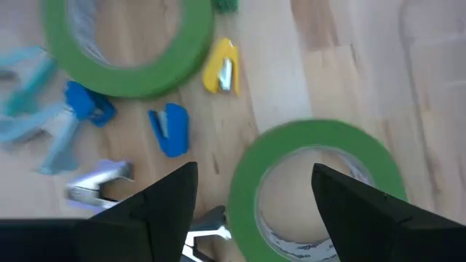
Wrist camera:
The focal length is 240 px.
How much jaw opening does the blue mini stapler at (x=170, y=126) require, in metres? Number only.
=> 0.025
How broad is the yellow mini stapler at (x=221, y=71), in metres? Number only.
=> 0.022
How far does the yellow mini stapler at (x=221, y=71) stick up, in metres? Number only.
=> 0.017
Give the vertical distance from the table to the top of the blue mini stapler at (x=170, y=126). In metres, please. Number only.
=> 0.017
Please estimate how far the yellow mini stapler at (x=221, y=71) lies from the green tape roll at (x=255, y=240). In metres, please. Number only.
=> 0.121
